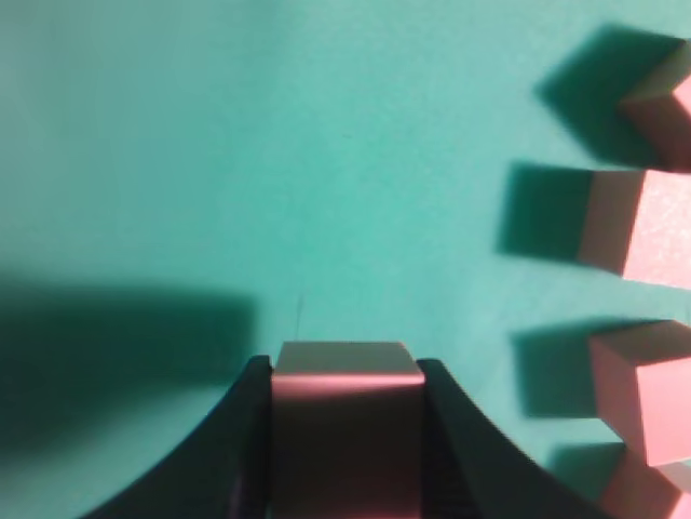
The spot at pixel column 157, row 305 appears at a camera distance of 7 inches.
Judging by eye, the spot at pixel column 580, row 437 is 7 inches from the camera.
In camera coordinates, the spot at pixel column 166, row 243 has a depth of 7 inches.
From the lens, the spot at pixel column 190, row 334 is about 7 inches away.
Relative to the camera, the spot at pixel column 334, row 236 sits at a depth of 7 inches.
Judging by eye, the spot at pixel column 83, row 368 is 7 inches from the camera.
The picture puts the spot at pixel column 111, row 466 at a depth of 7 inches.
